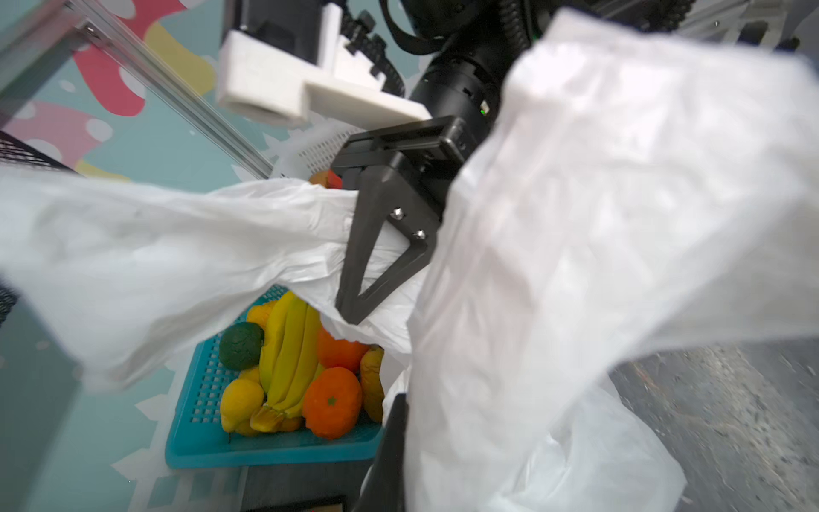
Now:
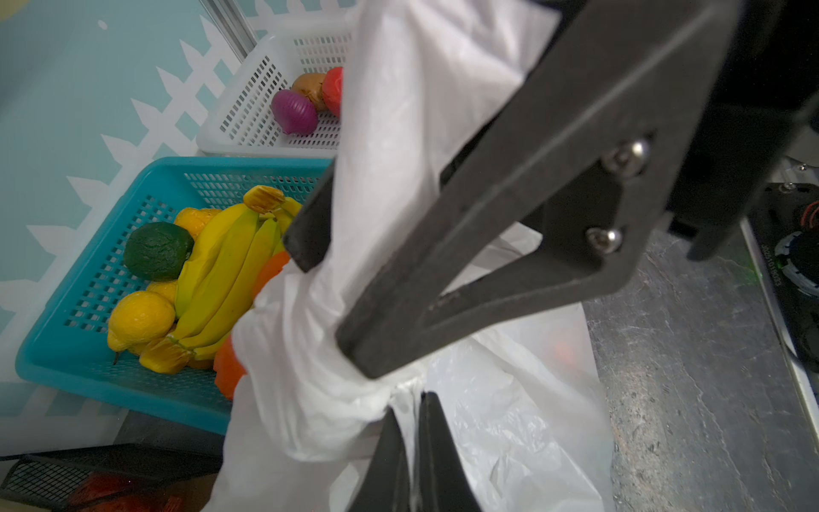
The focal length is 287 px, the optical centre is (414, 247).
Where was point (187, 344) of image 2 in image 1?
[279, 408]
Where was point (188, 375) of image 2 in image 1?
[284, 434]
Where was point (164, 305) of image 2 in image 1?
[254, 385]
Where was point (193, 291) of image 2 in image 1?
[272, 369]
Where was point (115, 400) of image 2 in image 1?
[240, 462]
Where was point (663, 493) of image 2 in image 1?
[698, 416]
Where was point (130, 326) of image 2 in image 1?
[235, 408]
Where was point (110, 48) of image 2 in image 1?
hidden
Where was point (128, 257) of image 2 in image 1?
[222, 356]
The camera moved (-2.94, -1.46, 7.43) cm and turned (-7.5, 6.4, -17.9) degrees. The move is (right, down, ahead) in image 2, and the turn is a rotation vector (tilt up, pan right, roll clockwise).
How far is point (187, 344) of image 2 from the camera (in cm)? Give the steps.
Match in image 1: (279, 408)
Lens distortion: small, but non-square pixels can throw off triangulation
Depth by eye ≈ 29.5 cm
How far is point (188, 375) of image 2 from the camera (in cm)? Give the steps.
Match in image 1: (284, 434)
Lens distortion: small, but non-square pixels can throw off triangulation
Depth by eye ≈ 32.1 cm
